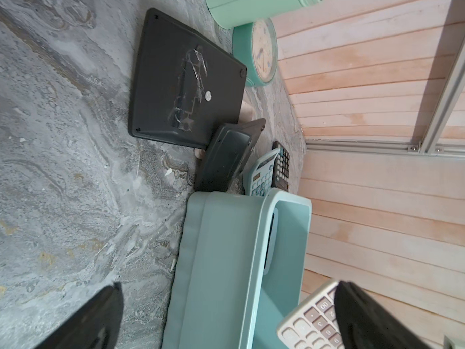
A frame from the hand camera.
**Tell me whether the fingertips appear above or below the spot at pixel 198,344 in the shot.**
above

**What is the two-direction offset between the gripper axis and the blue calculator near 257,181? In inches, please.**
right by 2.5, then down by 6.4

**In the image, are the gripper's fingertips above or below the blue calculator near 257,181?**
below

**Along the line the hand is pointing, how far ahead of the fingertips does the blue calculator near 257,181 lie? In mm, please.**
359

